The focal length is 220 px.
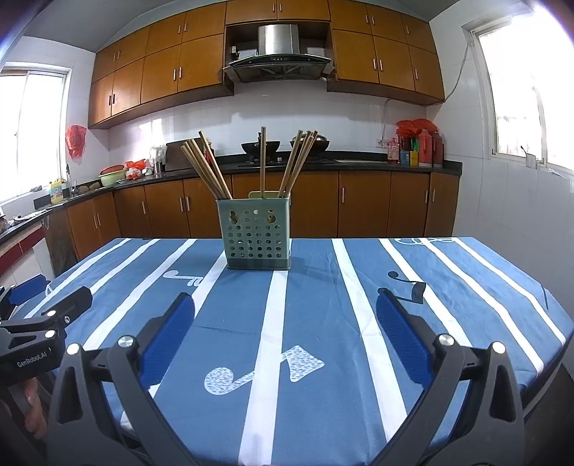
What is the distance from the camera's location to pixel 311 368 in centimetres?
21.1

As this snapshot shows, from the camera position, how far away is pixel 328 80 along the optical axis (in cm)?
161.0

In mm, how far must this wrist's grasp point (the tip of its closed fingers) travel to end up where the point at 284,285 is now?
253

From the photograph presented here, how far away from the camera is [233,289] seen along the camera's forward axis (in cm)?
36.3

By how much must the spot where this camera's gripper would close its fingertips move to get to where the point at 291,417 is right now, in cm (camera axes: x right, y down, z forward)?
(0.4, 13.6, 2.4)

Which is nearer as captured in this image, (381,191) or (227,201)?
(227,201)

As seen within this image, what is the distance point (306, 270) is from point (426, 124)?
2.122 metres

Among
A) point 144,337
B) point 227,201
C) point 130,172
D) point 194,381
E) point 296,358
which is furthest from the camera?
point 130,172

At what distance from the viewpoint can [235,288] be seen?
368 millimetres

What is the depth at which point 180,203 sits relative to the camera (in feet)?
4.987

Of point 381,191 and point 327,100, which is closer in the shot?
point 381,191

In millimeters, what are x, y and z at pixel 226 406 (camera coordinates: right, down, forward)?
(-58, 171, 162)

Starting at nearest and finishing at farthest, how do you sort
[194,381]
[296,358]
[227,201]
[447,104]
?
[194,381] → [296,358] → [227,201] → [447,104]

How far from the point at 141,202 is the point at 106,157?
3.827ft

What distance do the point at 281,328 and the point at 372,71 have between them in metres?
1.966

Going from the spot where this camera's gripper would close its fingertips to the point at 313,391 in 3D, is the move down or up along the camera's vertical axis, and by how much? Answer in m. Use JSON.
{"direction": "down", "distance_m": 0.125}

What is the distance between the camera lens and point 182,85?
4.510 ft

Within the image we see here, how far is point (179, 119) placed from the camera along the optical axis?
180.5 centimetres

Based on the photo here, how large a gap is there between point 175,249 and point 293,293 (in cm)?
34.6

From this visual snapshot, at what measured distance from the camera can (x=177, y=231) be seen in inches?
63.00

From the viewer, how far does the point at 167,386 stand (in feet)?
0.565

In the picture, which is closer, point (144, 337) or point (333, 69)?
point (144, 337)

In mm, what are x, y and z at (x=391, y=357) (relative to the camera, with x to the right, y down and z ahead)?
(126, 148, 211)

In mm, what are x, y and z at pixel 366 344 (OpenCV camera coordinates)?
(100, 138, 237)

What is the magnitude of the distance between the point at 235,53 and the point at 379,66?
4.274 ft

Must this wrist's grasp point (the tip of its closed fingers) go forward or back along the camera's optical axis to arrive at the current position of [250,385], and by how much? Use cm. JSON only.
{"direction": "forward", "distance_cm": 6.0}

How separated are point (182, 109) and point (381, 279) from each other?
2273mm
